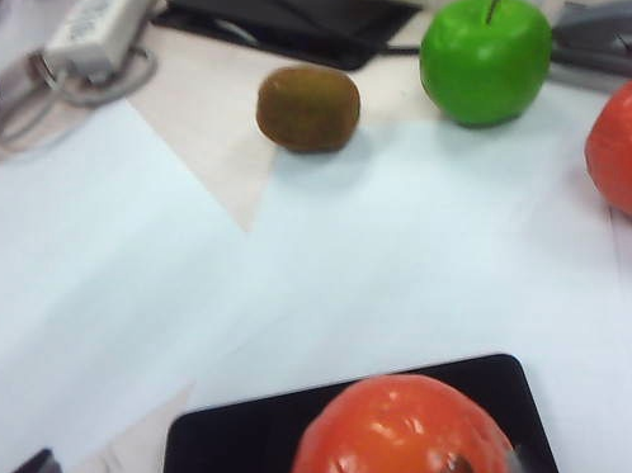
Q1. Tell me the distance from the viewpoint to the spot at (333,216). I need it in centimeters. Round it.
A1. about 36 cm

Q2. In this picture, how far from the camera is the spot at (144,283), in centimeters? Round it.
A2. about 36 cm

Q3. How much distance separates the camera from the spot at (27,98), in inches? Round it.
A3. about 22 in

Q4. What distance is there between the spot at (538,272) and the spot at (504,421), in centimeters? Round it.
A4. about 9 cm

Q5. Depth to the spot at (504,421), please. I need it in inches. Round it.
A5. about 10 in

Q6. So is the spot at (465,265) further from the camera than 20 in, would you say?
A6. no

